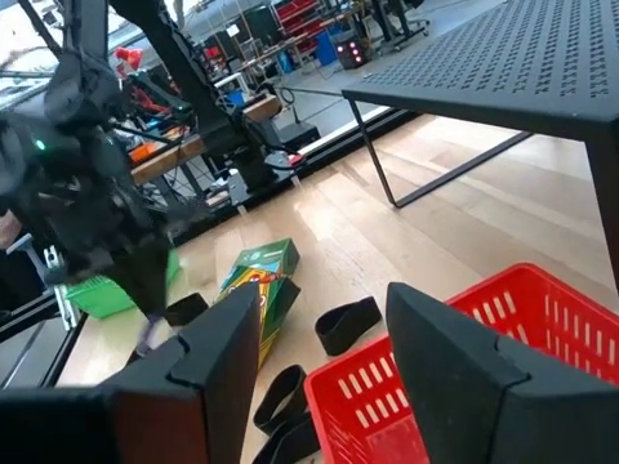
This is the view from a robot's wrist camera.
**If you measured from the camera, how much farther would the point at (160,311) be than the point at (609,406) (centimeters)? Just the number.**
40.1

**If you measured from the camera, how much farther would the point at (375,343) be than the point at (417,333) (centimeters)? Just the number.**
16.2

**If you measured from the camera, how much farther would the point at (174,157) be than the point at (152,246) (centimeters)? Just the number.**
139.2

